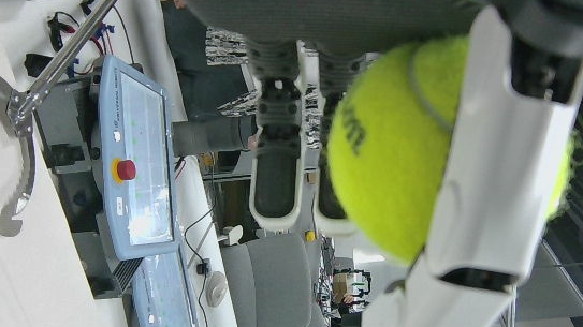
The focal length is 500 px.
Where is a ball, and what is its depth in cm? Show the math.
Pixel: (392, 125)
Edges: (368, 236), (411, 43)
Apparent size = √((411 − 368)² + (236 − 43)²) = 198 px
Actual size ≈ 4.4 cm
Depth = focal length × actual size / apparent size = 500 × 4.4 / 198 = 11.1 cm
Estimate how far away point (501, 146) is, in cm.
7.8
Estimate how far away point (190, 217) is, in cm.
122.9
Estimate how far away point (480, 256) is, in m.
0.086
